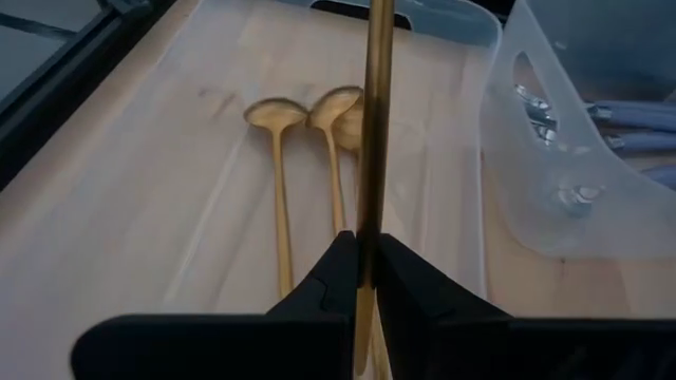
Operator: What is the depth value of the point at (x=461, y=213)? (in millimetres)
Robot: 189 mm.
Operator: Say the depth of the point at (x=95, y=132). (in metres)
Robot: 0.190 m.
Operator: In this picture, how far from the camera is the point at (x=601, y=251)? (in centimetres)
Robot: 18.7 cm.
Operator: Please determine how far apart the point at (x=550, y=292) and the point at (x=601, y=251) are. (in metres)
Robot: 0.044 m.
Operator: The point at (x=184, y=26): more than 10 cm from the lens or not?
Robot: Yes.
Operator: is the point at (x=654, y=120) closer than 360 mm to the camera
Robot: Yes.
